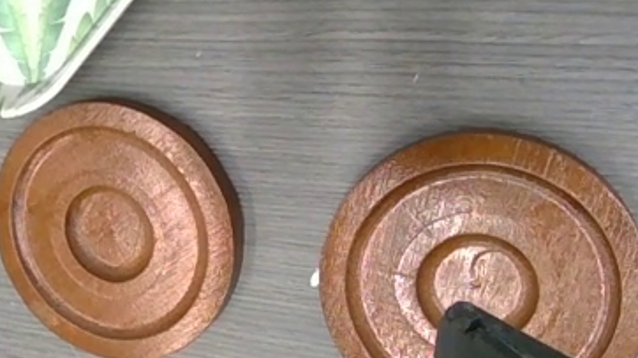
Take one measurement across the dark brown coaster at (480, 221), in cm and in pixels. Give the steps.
Real span ~ 10.7 cm
Opposite edges: (324, 313), (635, 226)
Span in pixels = sqrt((635 - 324)**2 + (313 - 226)**2) = 323 px
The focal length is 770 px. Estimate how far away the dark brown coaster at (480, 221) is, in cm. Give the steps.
Distance = focal length * real span / span in pixels = 770 * 10.7 / 323 = 25.5 cm
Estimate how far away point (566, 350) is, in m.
0.257
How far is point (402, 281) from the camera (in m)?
0.271
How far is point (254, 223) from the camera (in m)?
0.296
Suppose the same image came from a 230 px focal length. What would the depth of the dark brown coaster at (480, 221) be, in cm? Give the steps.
Distance = focal length * real span / span in pixels = 230 * 10.7 / 323 = 7.6 cm
